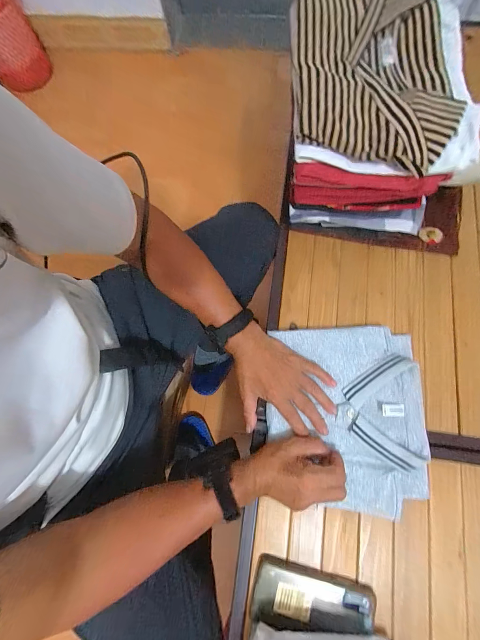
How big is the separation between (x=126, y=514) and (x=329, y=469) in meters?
0.25

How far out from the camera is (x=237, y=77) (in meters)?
1.24

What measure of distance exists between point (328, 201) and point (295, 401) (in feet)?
1.07

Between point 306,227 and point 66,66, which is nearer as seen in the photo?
point 306,227

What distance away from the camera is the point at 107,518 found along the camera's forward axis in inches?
12.50

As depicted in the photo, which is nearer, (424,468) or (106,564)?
(106,564)

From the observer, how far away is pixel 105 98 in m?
1.54

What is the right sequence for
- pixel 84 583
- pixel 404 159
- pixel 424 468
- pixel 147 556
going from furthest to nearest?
pixel 424 468, pixel 404 159, pixel 147 556, pixel 84 583

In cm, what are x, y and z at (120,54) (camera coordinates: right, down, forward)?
(-53.6, -122.2, 135.1)

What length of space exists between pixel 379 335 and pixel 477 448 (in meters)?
0.22

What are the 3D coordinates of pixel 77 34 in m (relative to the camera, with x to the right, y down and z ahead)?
(-0.728, -1.301, 1.358)

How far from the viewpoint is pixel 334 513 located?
42.2 cm

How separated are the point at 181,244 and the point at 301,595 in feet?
1.67

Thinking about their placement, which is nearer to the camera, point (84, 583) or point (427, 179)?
point (84, 583)

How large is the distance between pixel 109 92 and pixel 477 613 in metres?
2.20

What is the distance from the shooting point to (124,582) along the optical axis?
285 millimetres

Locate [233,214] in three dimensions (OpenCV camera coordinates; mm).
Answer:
(-8, -197, 525)

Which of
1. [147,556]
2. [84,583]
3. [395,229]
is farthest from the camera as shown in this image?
[395,229]

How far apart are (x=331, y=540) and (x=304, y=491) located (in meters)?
0.14

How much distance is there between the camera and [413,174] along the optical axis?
354 mm

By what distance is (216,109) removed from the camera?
1357 millimetres

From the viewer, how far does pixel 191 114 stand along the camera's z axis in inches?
56.40

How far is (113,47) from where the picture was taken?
53.18 inches
